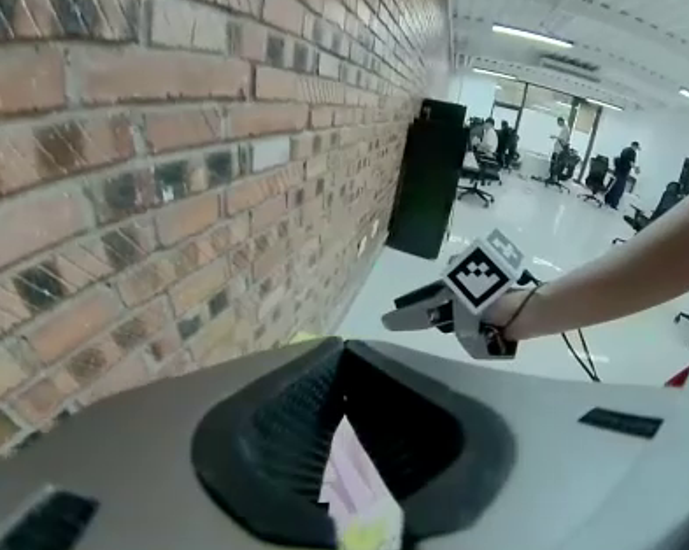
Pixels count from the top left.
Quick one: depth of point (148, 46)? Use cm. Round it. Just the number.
16
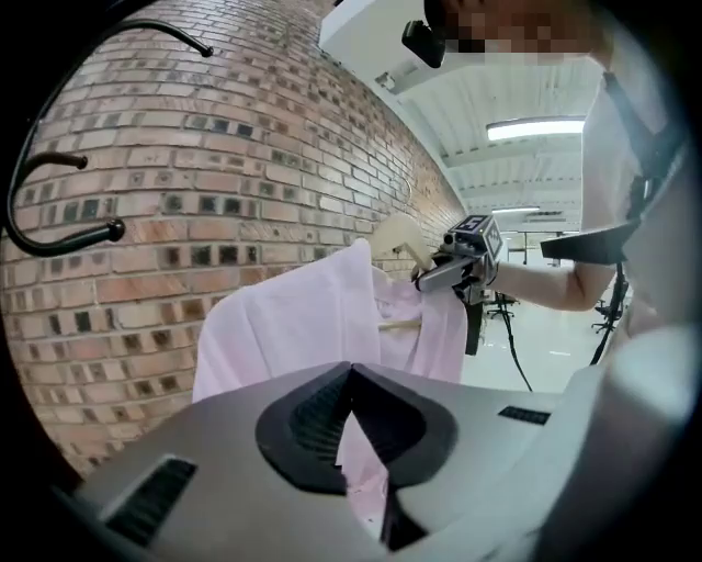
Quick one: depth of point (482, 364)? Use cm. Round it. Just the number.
204
